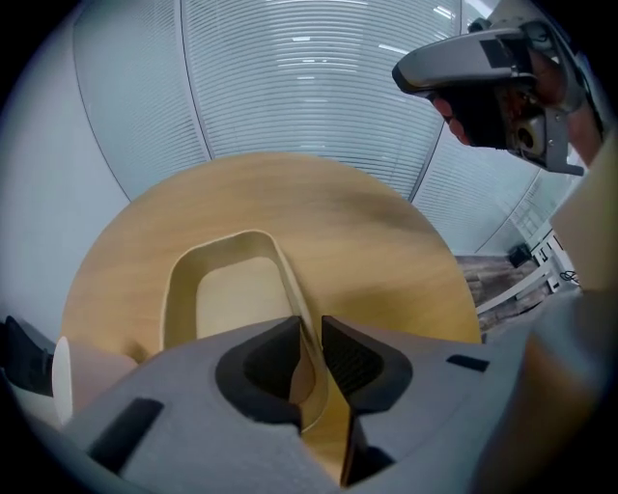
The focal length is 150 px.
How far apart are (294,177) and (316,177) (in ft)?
0.18

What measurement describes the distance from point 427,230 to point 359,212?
0.450ft

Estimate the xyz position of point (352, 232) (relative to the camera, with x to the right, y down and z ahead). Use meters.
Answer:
(0.069, -0.023, 0.228)

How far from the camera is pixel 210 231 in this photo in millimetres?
227

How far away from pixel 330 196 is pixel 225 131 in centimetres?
65.1

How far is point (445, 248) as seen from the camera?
0.21 m

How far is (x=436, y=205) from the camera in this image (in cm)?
72.5

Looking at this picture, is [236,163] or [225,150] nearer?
[236,163]

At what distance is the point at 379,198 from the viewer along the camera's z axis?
0.951ft

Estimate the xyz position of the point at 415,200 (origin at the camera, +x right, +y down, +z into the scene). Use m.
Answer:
(0.610, -0.267, 0.713)

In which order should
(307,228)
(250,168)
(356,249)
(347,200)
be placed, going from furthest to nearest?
1. (250,168)
2. (347,200)
3. (307,228)
4. (356,249)

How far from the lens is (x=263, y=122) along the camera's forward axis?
496 millimetres

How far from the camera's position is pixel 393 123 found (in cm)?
45.9

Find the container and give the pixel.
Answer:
(226,289)

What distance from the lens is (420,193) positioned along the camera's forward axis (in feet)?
2.21

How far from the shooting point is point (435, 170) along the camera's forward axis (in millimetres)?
567

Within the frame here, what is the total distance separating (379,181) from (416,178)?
1.725 feet

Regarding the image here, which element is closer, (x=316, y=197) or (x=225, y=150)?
(x=316, y=197)
